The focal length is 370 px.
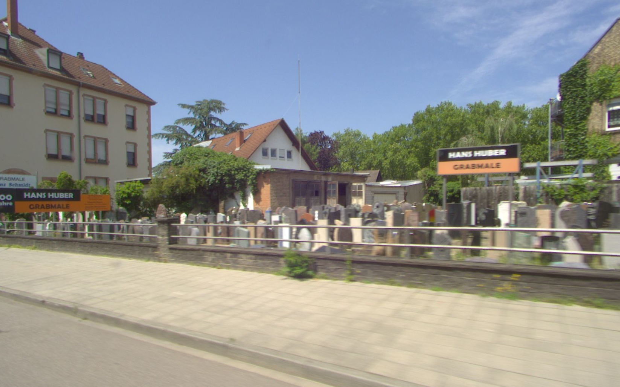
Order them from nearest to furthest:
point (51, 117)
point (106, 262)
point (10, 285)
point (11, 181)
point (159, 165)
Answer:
point (10, 285) → point (106, 262) → point (11, 181) → point (51, 117) → point (159, 165)

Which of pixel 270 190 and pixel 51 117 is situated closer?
pixel 270 190

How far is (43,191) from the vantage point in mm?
16188

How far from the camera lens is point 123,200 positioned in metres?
20.5

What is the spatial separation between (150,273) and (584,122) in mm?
27831

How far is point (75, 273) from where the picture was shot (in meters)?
8.00

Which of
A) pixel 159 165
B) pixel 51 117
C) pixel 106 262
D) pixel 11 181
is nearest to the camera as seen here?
pixel 106 262

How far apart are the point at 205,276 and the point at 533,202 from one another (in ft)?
49.6

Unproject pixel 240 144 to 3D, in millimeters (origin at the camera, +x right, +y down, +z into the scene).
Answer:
(-8806, -5981, 46893)

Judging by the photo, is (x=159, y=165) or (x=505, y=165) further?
(x=159, y=165)

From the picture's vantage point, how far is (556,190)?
15969 mm

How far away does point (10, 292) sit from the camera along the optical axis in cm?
654

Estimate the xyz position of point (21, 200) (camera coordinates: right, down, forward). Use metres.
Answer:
(-12.32, 0.28, 15.55)

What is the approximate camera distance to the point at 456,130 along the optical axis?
8085 centimetres

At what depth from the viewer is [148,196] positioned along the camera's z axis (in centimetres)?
2188

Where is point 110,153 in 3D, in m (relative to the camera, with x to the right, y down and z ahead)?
(-17.78, -3.42, 32.68)

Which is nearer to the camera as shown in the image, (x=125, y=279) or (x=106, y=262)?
(x=125, y=279)

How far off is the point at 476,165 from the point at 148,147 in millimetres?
32220

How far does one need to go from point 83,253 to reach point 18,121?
21721 mm

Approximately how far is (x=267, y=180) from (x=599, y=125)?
21299mm

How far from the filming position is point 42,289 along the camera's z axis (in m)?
6.53

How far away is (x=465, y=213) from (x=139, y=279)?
11556 mm

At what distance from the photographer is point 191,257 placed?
8.51 m
